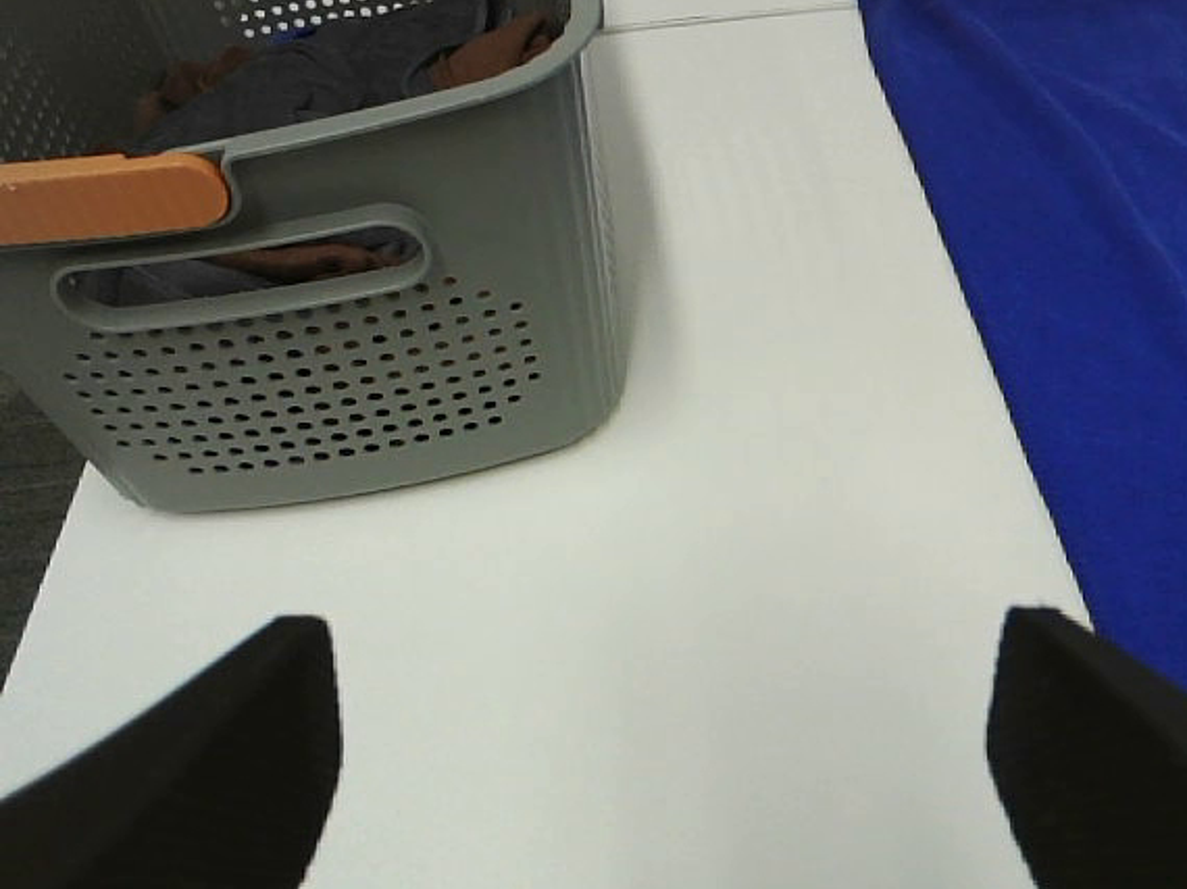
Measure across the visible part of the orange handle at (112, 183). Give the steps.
Real span ≈ 2.5 cm
Edges: (110, 154), (117, 237)
Span in pixels = √((117 - 110)² + (237 - 154)²) = 83 px
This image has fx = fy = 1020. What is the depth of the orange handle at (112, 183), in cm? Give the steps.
Distance = focal length · real span / span in pixels = 1020 · 2.5 / 83 = 30.7 cm
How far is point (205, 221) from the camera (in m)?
0.31
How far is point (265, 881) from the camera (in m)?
0.10
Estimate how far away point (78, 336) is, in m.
0.36
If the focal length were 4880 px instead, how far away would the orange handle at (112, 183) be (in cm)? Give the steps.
Distance = focal length · real span / span in pixels = 4880 · 2.5 / 83 = 147.0 cm
